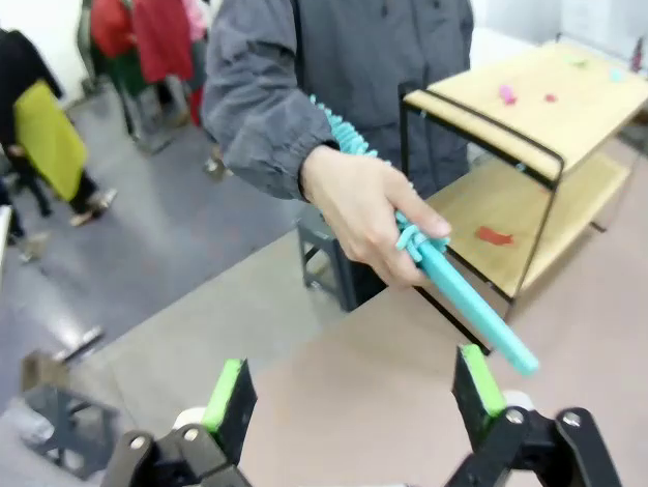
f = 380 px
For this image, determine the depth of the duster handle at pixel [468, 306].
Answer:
0.265 m
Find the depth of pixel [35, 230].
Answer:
2.690 m
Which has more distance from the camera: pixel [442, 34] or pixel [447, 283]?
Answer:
Pixel [442, 34]
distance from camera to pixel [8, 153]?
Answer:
1.925 m
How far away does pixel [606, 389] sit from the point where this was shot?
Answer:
0.434 m
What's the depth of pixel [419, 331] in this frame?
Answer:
0.575 m
